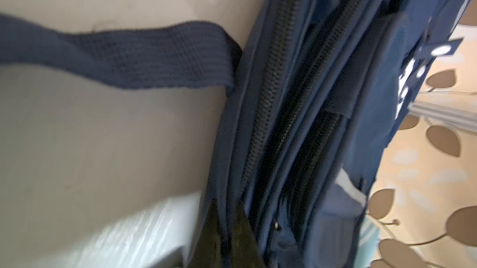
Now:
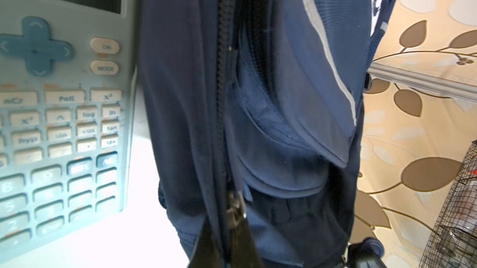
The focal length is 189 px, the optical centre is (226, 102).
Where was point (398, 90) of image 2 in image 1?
[430, 126]
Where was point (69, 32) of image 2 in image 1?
out of view
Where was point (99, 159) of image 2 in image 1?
out of view
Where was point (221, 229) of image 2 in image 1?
on the gripper
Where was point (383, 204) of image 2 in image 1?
[428, 259]
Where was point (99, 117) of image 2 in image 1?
out of view
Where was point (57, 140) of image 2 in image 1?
out of view
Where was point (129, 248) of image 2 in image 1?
out of view
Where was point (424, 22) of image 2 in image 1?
[453, 70]
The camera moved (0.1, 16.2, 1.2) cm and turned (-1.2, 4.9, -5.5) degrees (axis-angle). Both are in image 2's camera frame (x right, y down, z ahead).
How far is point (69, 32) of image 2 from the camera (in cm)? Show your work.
Match in image 1: out of view, so can't triangulate
Estimated depth ≈ 7.9 cm
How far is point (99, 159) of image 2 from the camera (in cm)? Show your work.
Match in image 1: out of view, so can't triangulate
Estimated depth ≈ 10.6 cm
